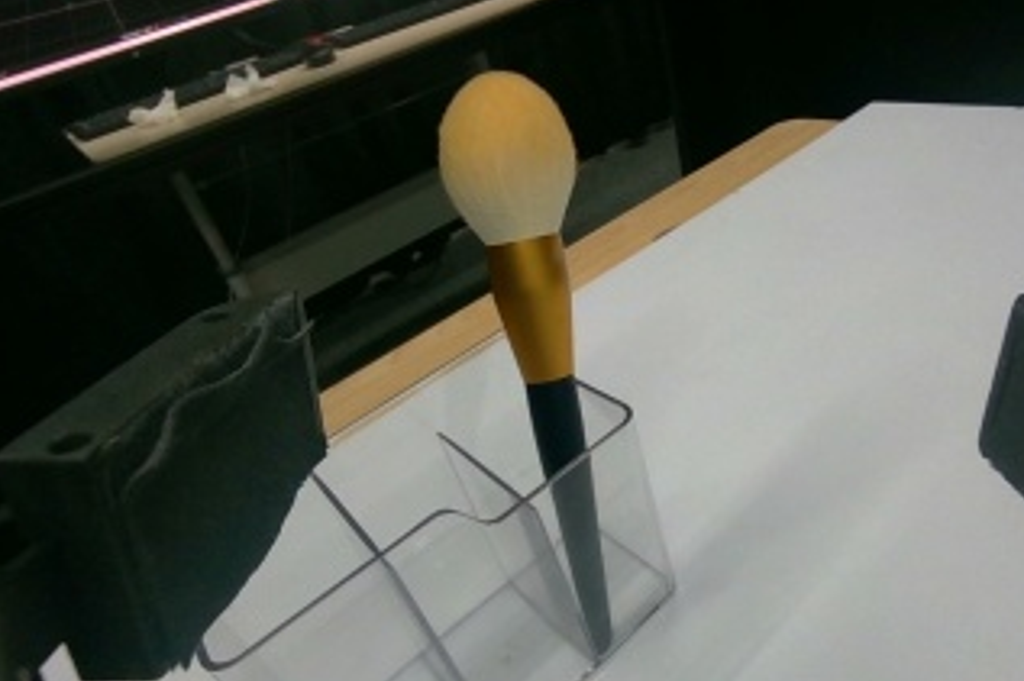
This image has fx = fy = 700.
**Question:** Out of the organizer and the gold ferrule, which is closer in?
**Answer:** the organizer

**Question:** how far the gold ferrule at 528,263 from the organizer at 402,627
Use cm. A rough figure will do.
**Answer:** 11 centimetres

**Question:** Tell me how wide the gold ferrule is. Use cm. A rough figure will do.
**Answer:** 2 centimetres

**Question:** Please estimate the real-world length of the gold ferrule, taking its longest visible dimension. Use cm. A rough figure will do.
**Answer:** 4 centimetres

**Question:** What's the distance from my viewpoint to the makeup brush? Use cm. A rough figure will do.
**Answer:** 20 centimetres

